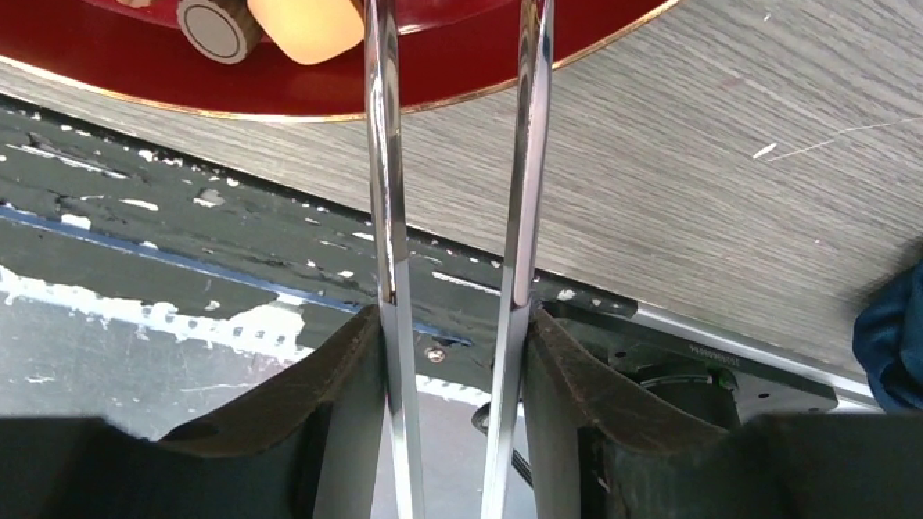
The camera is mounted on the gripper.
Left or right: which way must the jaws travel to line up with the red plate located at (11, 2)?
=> left
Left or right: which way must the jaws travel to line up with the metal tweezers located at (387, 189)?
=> left
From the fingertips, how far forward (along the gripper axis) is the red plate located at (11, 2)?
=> roughly 7.3 cm
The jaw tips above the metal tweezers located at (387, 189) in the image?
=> no
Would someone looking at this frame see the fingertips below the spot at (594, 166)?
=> yes
